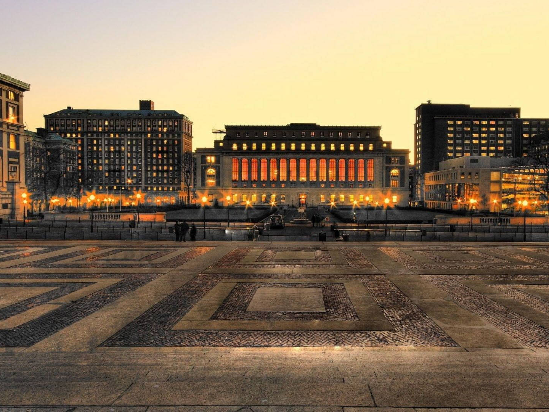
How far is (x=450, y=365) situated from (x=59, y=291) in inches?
611

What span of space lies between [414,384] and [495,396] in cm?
156

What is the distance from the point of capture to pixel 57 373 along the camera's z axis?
945 cm

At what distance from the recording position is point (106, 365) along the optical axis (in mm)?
9834

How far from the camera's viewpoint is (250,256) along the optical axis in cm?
2700

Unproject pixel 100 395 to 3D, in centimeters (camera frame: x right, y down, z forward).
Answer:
(-344, 376, 829)

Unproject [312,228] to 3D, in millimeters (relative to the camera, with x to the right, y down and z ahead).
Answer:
(4790, 2827, 50095)

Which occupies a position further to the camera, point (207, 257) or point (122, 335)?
point (207, 257)

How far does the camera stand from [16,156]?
67.0 meters

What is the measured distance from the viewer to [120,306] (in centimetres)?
1509

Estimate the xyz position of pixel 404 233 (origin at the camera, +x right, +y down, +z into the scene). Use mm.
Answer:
(13468, 2823, 40928)

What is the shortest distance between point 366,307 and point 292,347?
15.5ft

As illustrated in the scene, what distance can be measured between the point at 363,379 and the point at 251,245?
24.5 metres

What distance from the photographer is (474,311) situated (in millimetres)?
13689

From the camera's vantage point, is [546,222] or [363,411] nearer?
[363,411]

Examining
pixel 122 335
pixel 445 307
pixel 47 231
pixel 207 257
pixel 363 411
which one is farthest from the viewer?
pixel 47 231

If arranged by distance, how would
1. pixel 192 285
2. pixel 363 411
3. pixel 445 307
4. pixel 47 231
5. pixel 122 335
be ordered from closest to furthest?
1. pixel 363 411
2. pixel 122 335
3. pixel 445 307
4. pixel 192 285
5. pixel 47 231

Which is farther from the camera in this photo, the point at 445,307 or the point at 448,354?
the point at 445,307

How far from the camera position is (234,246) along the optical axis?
32.3 m

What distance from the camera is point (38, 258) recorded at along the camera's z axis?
26.8m

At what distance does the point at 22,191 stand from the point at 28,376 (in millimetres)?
64682

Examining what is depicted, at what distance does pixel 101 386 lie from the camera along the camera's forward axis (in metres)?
8.69

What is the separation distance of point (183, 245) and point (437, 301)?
2228 cm
